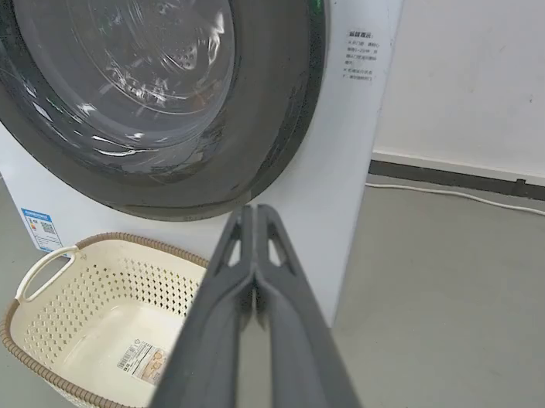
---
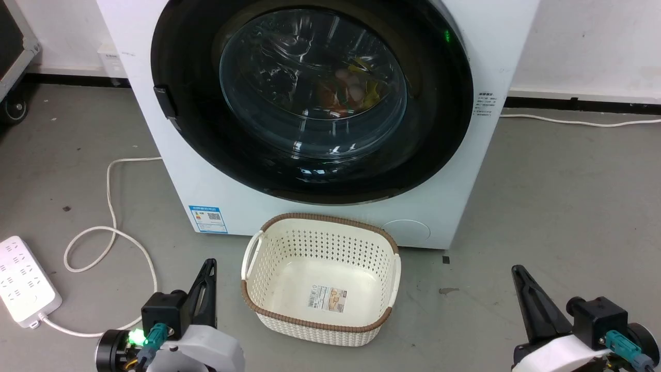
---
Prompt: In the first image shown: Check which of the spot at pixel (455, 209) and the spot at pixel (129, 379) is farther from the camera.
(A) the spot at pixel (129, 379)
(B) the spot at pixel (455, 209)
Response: (B)

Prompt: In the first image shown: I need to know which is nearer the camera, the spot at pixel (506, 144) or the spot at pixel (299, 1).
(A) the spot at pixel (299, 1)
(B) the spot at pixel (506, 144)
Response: (A)

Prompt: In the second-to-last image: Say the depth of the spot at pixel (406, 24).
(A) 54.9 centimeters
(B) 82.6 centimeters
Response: (B)

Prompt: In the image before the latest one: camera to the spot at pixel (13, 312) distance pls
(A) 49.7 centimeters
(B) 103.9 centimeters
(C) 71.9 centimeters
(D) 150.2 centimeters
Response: (A)

